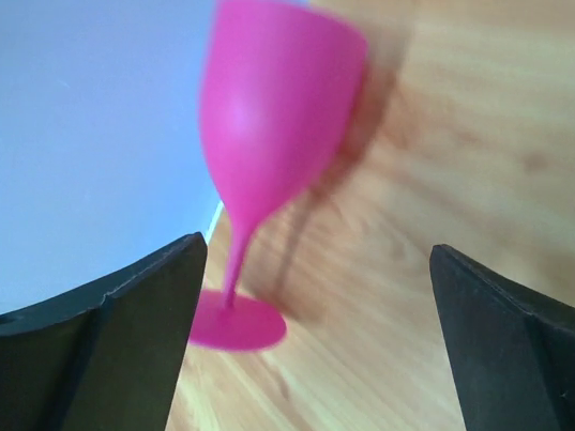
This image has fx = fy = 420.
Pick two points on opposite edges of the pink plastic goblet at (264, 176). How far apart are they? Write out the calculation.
True span ≈ 17.2 cm
Edge pixels: (234, 349), (296, 3)
Span in pixels = √((296 - 234)² + (349 - 3)²) = 352 px
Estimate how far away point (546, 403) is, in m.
0.073
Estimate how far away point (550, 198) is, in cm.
17.4
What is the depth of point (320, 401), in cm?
23.6
